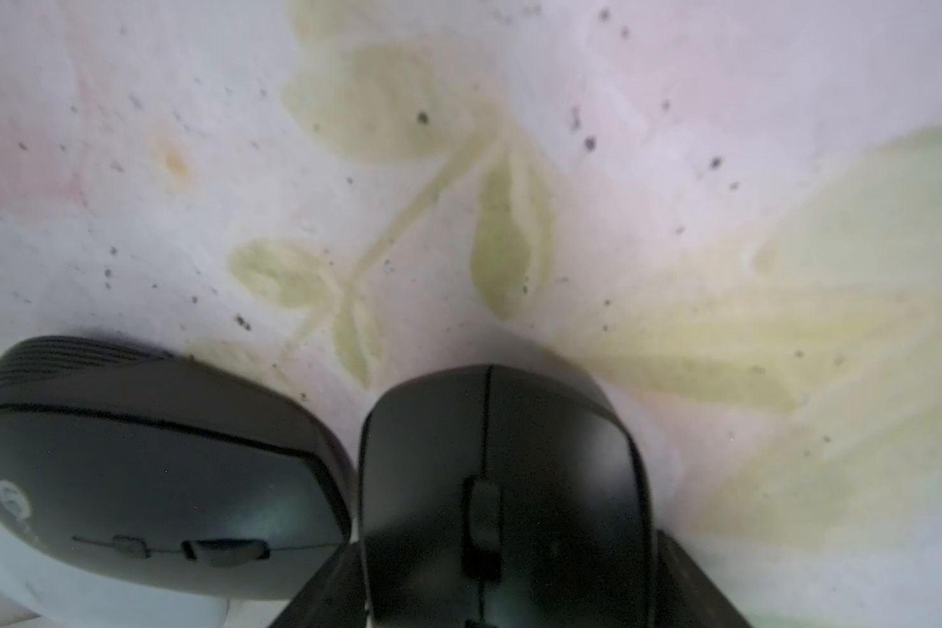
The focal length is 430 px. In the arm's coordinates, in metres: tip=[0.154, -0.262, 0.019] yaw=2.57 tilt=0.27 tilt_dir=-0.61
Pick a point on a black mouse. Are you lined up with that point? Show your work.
Black mouse: pixel (499, 470)
Where the gripper would land: (506, 568)
Error right in the picture ≈ 0.001 m
Error up in the picture ≈ 0.034 m
Picture right, in the arm's axes = (cos(yaw), sin(yaw)) = (cos(2.57), sin(2.57)) = (-0.841, 0.541)
Picture up, in the arm's axes = (-sin(yaw), cos(yaw)) = (-0.541, -0.841)
Move = error right * picture right + error up * picture up = 0.001 * (-0.841, 0.541) + 0.034 * (-0.541, -0.841) = (-0.019, -0.028) m
Target = tip + move = (0.154, -0.262) + (-0.019, -0.028) = (0.135, -0.290) m
Length of the move = sqrt((-0.019)^2 + (-0.028)^2) = 0.034 m
Lined up (within 0.02 m)? 0.034 >= 0.02, so no
